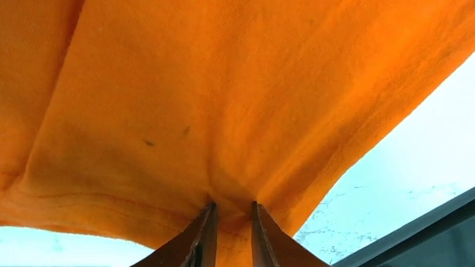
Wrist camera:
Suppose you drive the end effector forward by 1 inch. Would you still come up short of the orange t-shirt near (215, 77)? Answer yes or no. no
